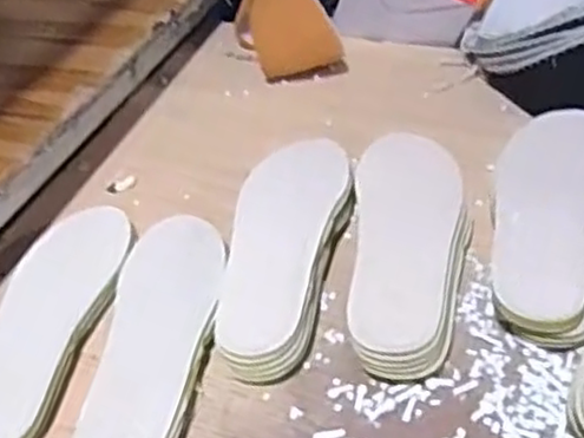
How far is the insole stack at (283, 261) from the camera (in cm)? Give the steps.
Opposite edges: (314, 138), (241, 381)
True span ≈ 20.2 cm
Span in the image = √((314 - 241)² + (381 - 138)²) = 254 px
Focal length ≈ 800 px
Depth = focal length × true span / span in the image = 800 × 20.2 / 254 = 63.6 cm
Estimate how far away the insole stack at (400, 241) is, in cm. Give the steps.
Opposite edges: (414, 133), (400, 381)
True span ≈ 19.4 cm
Span in the image = √((414 - 400)² + (381 - 133)²) = 248 px
Depth = focal length × true span / span in the image = 800 × 19.4 / 248 = 62.6 cm
